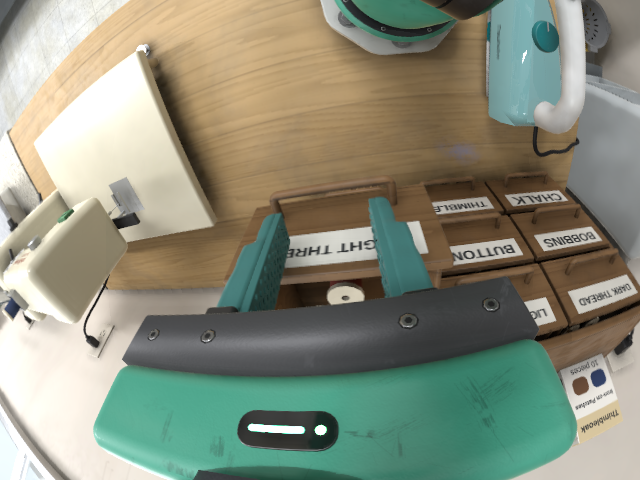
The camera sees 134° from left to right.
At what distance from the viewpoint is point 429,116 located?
343 millimetres

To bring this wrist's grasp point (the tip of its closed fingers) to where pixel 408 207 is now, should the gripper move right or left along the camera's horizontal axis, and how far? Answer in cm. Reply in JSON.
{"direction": "right", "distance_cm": 5.7}

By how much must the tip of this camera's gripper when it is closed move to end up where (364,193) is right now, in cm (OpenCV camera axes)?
(3.0, -2.5, 5.6)

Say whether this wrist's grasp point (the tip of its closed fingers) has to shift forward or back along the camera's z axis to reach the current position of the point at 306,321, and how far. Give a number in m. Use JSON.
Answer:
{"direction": "back", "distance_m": 0.088}

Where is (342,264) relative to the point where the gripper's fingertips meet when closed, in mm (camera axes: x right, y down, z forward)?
(9, 25, 3)

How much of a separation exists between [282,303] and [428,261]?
14.8 cm

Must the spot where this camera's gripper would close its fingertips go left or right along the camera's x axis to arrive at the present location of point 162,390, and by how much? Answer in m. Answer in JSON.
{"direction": "left", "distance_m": 0.042}

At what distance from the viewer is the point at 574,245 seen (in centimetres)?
23.9

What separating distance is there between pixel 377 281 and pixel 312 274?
5.22 inches

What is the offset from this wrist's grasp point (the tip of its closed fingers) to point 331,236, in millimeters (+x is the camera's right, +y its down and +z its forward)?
(3, 8, 24)

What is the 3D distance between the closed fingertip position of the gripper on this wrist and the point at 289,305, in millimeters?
138

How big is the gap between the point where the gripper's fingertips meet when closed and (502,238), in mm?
258

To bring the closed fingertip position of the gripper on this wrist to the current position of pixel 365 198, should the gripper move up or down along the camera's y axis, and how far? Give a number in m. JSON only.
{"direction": "up", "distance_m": 0.021}

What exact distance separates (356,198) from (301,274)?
0.081 meters

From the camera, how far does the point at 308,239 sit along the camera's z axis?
179 mm

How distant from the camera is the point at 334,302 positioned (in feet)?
0.722

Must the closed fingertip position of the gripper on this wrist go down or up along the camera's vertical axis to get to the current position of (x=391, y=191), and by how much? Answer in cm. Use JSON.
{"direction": "up", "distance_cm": 2.2}

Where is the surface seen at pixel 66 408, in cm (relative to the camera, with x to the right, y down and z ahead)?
(-67.7, 45.0, 39.9)

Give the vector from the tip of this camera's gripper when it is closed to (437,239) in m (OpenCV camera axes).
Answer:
(0.065, 0.010, -0.001)

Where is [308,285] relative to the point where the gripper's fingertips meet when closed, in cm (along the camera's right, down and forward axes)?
(-1.6, 5.8, 13.1)
